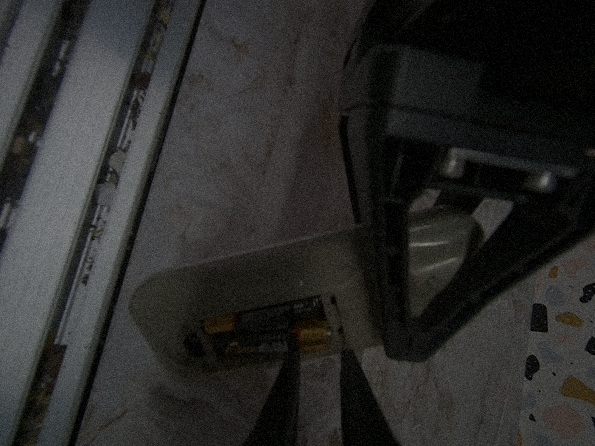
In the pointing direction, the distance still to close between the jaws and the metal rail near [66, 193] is 5 cm.
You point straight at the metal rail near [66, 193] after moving 12 cm to the left and 5 cm up.
